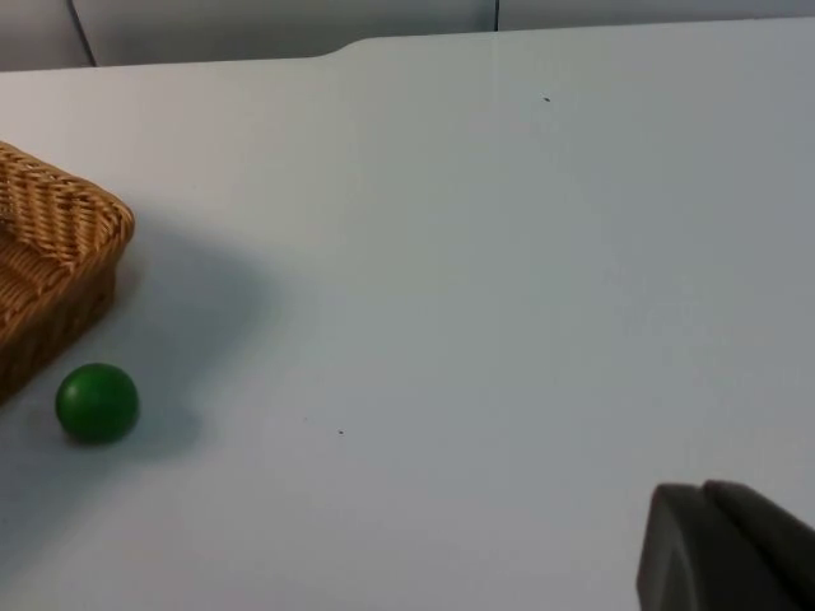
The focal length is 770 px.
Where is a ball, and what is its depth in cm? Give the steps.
Location: (97, 402)
Endpoints: (97, 363), (97, 444)
Apparent span = 444 - 363 = 81 px
True span: about 4.7 cm
Depth = focal length * true span / apparent span = 770 * 4.7 / 81 = 44.7 cm
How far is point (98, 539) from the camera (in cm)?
42.0
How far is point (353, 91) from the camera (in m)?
0.69
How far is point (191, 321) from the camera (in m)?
0.52
